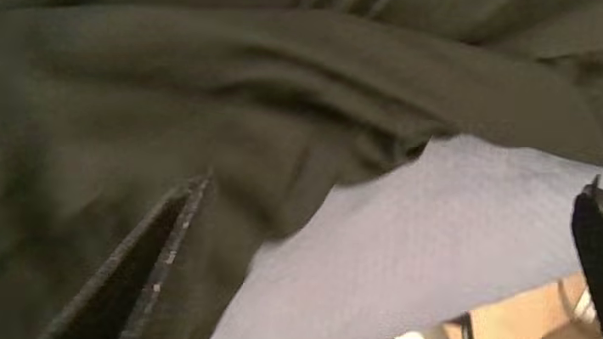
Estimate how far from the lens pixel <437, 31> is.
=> 10 inches
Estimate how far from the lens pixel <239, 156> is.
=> 9 inches
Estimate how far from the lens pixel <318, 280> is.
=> 12 inches
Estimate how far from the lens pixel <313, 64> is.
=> 9 inches
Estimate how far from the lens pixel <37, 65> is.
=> 8 inches
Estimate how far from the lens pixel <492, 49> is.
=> 11 inches
